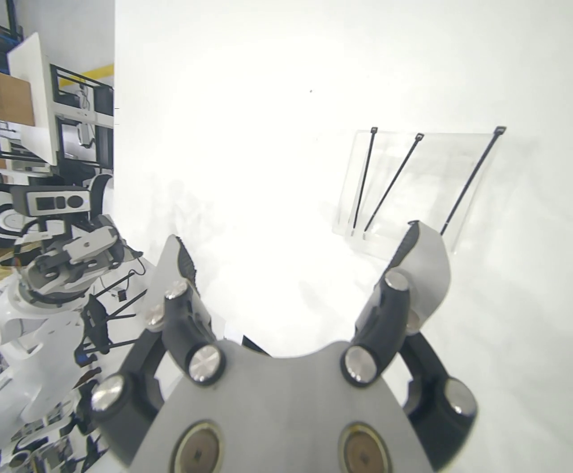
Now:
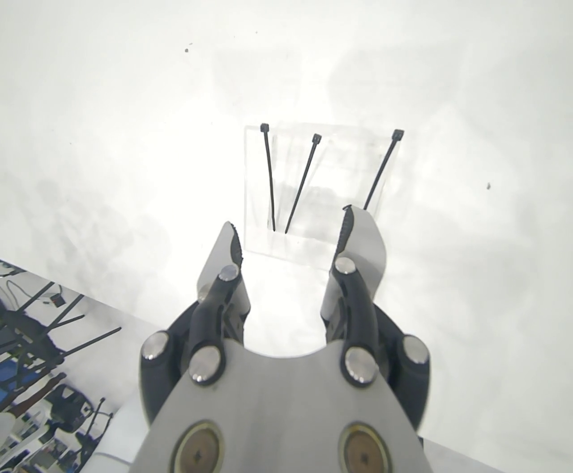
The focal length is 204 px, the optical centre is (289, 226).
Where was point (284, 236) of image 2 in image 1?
[363, 233]
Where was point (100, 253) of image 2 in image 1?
[194, 239]
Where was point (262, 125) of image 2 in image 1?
[372, 128]
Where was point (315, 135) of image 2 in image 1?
[418, 134]
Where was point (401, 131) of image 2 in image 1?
[503, 128]
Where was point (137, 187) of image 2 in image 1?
[242, 186]
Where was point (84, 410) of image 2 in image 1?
hidden
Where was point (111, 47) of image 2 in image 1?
[258, 90]
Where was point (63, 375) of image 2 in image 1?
[99, 370]
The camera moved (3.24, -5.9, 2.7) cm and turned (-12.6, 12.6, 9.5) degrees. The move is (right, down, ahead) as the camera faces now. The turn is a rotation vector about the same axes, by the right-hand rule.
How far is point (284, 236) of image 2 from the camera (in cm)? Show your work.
Same point in image 1: (363, 233)
Lens distortion: small
Without the rotation = (363, 233) rotated by (12.6, -12.6, -9.5) degrees = (313, 180)
Disparity in y = 180 − 236 = -56 px
Pixels from centre = 180 − 226 = -46 px
Depth = (focal length × move down − pixels from centre × move ahead) ÷ disparity = (204 × (-5.9) − (-46) × 2.7) ÷ (-56) = (-1203.6 − (-124.2)) ÷ (-56) = -1079.4 ÷ (-56) = 19.3 cm
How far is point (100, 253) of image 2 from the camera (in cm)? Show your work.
Same point in image 1: (194, 239)
Lens distortion: too large to triangulate
Depth by eye ≈ 29.8 cm
